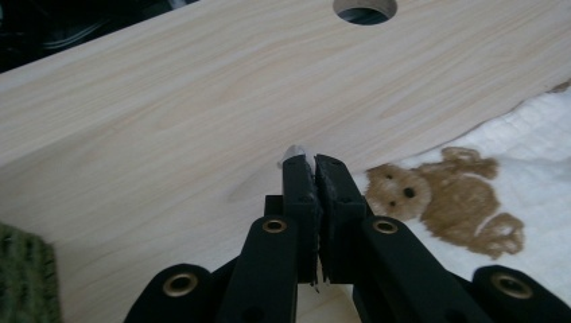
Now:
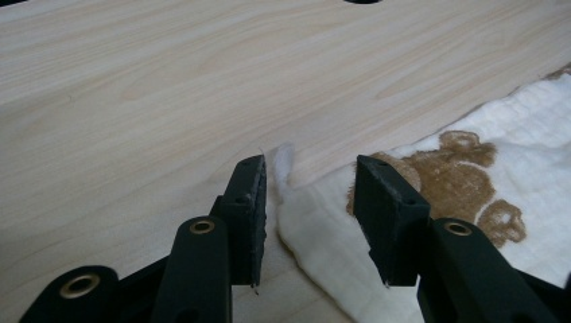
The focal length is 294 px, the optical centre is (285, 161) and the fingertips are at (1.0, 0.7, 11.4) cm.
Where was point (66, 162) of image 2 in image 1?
[114, 185]
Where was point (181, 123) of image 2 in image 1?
[205, 148]
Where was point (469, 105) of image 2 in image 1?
[471, 121]
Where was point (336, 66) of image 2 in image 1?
[342, 88]
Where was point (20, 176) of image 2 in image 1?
[79, 198]
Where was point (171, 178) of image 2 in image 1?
[198, 197]
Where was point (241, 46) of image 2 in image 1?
[256, 74]
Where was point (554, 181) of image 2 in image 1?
[557, 194]
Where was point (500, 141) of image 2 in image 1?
[501, 157]
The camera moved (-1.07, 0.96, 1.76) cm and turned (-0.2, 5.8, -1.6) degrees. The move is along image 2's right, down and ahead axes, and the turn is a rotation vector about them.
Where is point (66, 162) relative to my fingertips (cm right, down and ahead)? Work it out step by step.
Match in image 1: (114, 185)
Lens distortion: small
Without the rotation = (114, 185) rotated by (0.2, -5.8, 1.6) degrees = (71, 180)
Shift in y = 180 - 162 = 18 px
Pixels from centre = 180 - 161 = 19 px
Depth = (focal length * move down - pixels from centre * move ahead) / shift = (294 * 0.96 - 19 * 1.76) / 18 = (282.24 - 33.44) / 18 = 248.8 / 18 = 13.8 cm
Right of the camera = (x - centre x) * depth / focal length = (66 - 285) * 13.8 / 294 = -10.3 cm
Down from the camera = (y - centre y) * depth / focal length = (162 - 161) * 13.8 / 294 = 0.0 cm
From the fingertips = (right, down, depth) - fingertips = (-10.3, 0.0, 13.8) - (1.0, 0.7, 11.4) = (-11.3, -0.7, 2.4) cm
Would the fingertips close on that exact spot? no
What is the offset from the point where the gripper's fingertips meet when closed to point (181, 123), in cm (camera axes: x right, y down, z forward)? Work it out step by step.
Match in image 1: (205, 148)
Lens distortion: small
Without the rotation = (205, 148) rotated by (0.2, -5.8, 1.6) degrees = (172, 144)
Shift in y = 144 - 123 = 21 px
Pixels from centre = 144 - 161 = -17 px
Depth = (focal length * move down - pixels from centre * move ahead) / shift = (294 * 0.96 - (-17) * 1.76) / 21 = (282.24 - (-29.92)) / 21 = 312.16 / 21 = 14.9 cm
Right of the camera = (x - centre x) * depth / focal length = (181 - 285) * 14.9 / 294 = -5.3 cm
Down from the camera = (y - centre y) * depth / focal length = (123 - 161) * 14.9 / 294 = -1.9 cm
From the fingertips = (right, down, depth) - fingertips = (-5.3, -1.9, 14.9) - (1.0, 0.7, 11.4) = (-6.3, -2.6, 3.5) cm
Would the fingertips close on that exact spot? no
